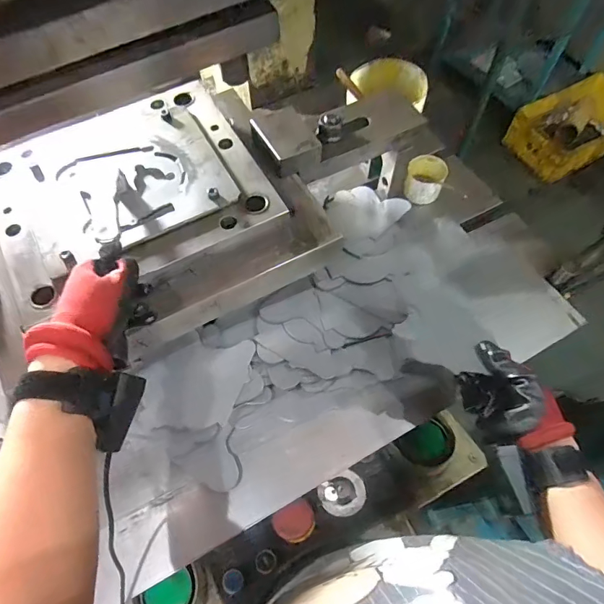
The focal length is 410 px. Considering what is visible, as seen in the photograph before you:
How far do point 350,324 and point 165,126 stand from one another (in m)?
0.362

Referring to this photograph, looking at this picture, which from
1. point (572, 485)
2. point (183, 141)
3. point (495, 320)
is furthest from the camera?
point (495, 320)

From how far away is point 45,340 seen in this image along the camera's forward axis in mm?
301

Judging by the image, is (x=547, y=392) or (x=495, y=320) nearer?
(x=547, y=392)

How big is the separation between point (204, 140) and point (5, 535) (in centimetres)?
47.6

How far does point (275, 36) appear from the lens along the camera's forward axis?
0.339 m

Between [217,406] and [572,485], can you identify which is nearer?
[572,485]

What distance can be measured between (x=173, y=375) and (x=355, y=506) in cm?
32.3

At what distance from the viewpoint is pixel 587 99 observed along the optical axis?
2.021m

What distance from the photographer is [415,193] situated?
2.464ft

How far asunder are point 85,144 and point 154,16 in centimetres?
33.3

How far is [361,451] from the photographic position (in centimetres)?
55.9

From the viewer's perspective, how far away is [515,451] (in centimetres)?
41.9

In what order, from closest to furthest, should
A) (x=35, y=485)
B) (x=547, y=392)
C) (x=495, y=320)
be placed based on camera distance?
(x=35, y=485) < (x=547, y=392) < (x=495, y=320)

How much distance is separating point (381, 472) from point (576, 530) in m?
0.258

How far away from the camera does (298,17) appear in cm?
81.9

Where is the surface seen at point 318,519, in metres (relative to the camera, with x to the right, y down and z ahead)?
(0.024, 0.313, 0.557)

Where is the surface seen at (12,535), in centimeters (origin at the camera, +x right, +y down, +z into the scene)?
(-18.1, 14.6, 23.4)

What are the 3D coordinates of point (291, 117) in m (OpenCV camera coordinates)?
(-0.016, -0.251, 0.604)

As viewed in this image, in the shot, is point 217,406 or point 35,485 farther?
point 217,406

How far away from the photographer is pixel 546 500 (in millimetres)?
405

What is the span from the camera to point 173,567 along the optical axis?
0.471 meters

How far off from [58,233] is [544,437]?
0.588 meters
